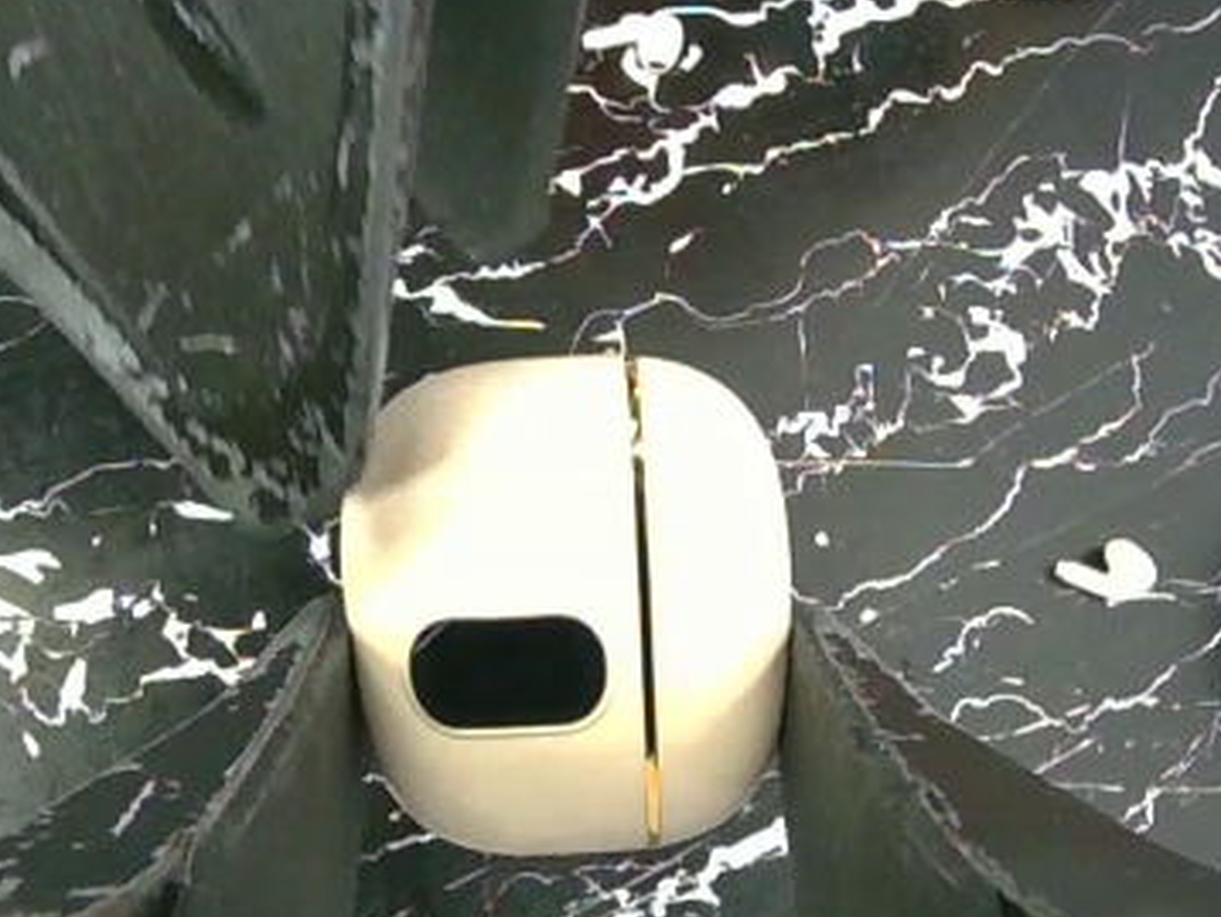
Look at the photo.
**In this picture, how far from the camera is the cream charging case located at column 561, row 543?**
The depth is 12.3 centimeters.

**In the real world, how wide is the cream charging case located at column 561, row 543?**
Just about 4.3 centimeters.

